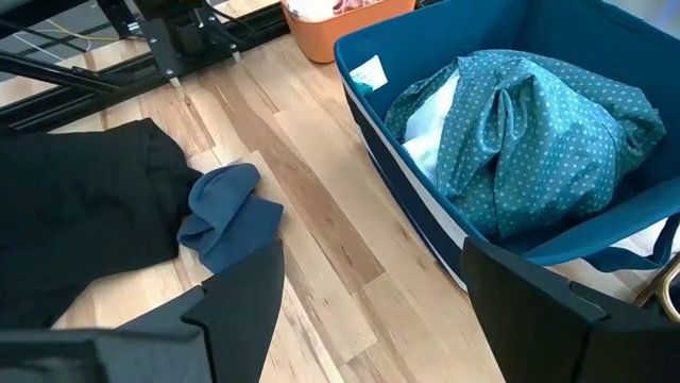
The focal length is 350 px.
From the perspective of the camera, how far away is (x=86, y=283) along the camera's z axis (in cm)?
35.8

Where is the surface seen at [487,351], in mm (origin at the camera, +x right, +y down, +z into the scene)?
(125, 140, 300)

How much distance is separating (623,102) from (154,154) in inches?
20.67

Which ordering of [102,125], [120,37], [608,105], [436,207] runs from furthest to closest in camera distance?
[120,37] → [102,125] → [608,105] → [436,207]

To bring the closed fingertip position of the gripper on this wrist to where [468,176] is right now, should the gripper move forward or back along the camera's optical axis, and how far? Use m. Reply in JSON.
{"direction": "forward", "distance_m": 0.204}

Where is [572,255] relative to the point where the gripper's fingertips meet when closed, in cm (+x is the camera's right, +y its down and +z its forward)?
(12.6, 2.0, 9.7)

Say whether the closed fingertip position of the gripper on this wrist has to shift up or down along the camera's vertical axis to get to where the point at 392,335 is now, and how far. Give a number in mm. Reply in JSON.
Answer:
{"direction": "down", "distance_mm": 113}

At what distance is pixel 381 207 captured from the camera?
1.291 feet

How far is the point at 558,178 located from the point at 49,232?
0.507 m

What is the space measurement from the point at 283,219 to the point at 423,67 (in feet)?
0.824

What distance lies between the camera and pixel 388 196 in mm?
401

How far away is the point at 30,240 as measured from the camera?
1.159 ft

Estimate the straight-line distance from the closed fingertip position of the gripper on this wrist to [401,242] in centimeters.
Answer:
26.5

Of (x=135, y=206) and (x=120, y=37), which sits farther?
(x=120, y=37)

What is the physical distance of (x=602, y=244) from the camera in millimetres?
207

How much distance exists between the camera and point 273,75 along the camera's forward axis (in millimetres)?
550

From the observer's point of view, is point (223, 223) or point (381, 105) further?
point (381, 105)

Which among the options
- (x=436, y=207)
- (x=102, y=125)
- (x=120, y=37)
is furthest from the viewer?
(x=120, y=37)

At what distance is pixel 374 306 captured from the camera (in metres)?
0.331

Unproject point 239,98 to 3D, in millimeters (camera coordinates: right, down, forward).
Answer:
(-161, -143, 525)

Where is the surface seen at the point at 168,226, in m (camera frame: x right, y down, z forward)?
(-0.196, 0.038, 0.379)

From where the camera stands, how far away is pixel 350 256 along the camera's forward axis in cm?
36.3

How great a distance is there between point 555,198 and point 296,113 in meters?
0.341

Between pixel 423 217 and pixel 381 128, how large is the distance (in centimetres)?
8.8

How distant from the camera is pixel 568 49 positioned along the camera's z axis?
0.399 meters

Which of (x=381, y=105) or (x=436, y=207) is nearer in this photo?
(x=436, y=207)

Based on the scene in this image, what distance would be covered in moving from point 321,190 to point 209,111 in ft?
0.770
